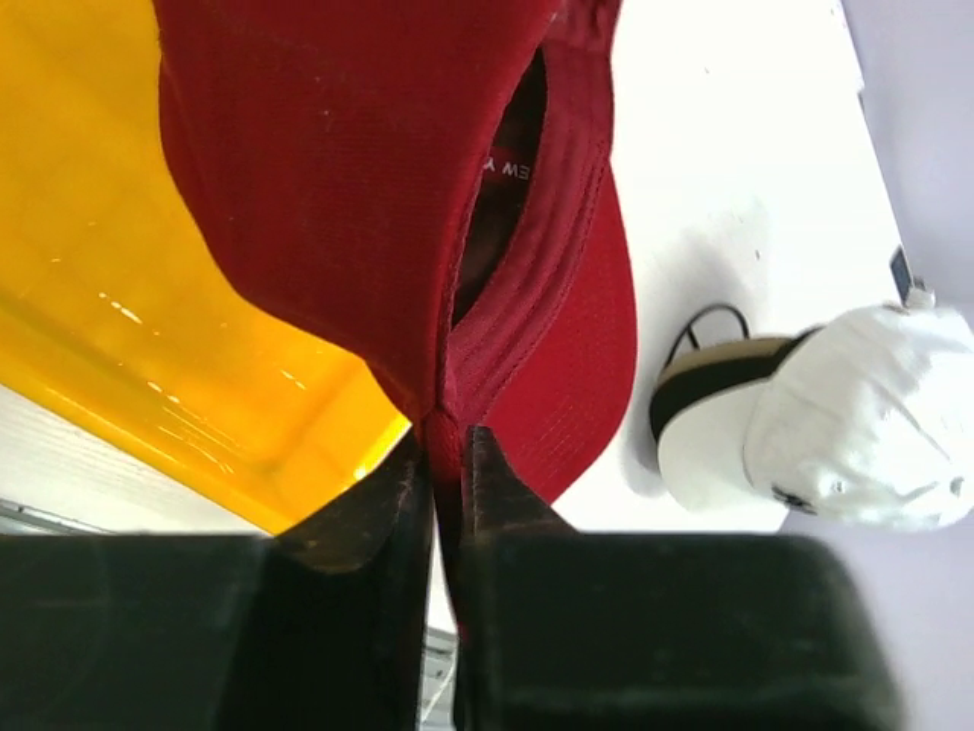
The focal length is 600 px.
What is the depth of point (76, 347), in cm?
30.6
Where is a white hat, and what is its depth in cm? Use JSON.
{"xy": [843, 422], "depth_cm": 43.0}
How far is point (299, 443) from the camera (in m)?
0.391
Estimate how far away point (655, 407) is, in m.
0.582
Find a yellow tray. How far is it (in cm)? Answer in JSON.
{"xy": [127, 335], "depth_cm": 32.0}
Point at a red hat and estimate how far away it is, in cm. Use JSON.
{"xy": [329, 125], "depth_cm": 11.6}
